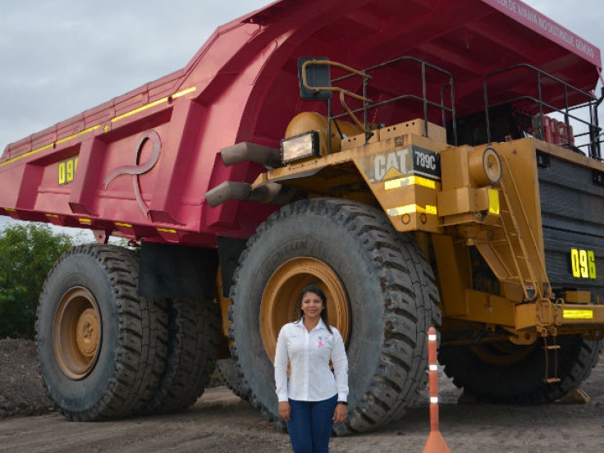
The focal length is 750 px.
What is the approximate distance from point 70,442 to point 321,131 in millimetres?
3571

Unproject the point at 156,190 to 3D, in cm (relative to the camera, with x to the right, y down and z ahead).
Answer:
(-154, -38, 793)

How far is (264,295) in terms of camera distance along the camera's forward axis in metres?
6.45

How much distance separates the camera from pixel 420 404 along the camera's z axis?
8.29 m

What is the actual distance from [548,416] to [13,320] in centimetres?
2055

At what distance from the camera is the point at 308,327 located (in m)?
4.28

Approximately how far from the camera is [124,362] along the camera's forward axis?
8105 millimetres

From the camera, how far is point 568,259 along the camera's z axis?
20.7 feet

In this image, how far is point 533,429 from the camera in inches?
228

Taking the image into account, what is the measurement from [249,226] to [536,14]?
344 centimetres

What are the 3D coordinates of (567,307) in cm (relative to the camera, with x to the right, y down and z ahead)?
(203, 62, 577)

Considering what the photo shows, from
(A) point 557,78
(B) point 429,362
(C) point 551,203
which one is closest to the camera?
(B) point 429,362

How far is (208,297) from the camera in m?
8.58

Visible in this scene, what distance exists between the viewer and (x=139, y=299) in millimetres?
8344

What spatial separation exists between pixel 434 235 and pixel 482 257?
0.53 meters

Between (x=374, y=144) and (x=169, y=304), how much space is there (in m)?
3.68

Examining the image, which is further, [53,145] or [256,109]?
[53,145]

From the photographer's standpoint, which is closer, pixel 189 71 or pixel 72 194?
pixel 189 71

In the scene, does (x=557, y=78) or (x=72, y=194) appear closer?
(x=557, y=78)

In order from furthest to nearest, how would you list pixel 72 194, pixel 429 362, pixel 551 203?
pixel 72 194
pixel 551 203
pixel 429 362

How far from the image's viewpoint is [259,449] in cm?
558

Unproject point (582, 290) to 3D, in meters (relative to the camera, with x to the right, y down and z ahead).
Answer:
(2.37, 0.55, 6.38)

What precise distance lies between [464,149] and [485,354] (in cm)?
310
